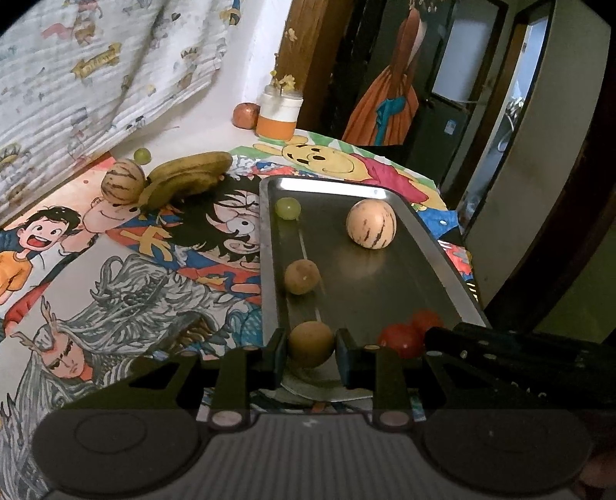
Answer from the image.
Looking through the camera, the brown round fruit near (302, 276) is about 0.22 m away.
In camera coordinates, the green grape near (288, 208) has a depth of 0.30 m.
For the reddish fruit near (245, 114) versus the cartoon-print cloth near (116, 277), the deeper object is the reddish fruit.
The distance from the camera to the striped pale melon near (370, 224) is 0.28 m.
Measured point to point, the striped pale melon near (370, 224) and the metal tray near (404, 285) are 0.07 m apart.
